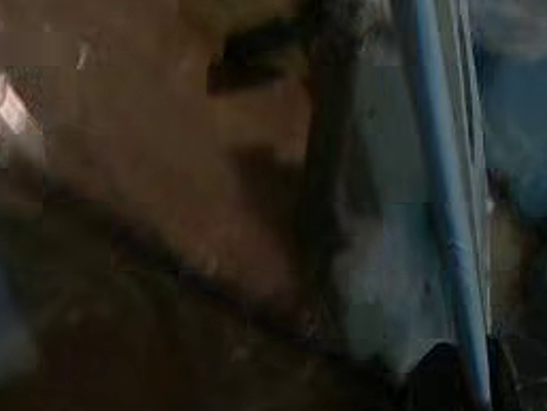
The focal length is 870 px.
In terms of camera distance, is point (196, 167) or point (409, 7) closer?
point (409, 7)

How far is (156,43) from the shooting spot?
16.7cm

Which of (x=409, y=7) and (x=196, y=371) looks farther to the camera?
(x=196, y=371)

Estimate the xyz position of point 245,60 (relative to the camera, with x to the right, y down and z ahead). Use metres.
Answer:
(-0.005, -0.029, 0.178)

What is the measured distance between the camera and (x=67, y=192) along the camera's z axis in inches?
5.48

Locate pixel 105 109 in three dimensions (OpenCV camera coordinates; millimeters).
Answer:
(-28, -16, 152)

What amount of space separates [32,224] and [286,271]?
4.8 cm

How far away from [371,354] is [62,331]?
0.059 metres

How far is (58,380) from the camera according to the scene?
125mm

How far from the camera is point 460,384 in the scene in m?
0.088

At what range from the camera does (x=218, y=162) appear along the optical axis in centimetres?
16.3

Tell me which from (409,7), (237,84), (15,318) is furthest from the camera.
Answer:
(237,84)

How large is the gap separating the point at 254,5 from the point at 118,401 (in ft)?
0.288

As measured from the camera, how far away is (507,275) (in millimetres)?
213

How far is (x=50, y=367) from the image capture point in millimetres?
125

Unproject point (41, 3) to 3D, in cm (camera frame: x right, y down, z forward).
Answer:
(-3.8, -3.4, 15.4)

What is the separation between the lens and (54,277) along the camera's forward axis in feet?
0.431

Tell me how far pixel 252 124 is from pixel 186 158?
0.79 inches

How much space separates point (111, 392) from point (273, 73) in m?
0.081

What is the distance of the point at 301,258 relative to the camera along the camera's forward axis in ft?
0.545

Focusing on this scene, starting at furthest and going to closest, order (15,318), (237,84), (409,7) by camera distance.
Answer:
(237,84)
(15,318)
(409,7)

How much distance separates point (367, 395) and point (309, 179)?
0.043 metres

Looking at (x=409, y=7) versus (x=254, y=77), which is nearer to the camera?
(x=409, y=7)
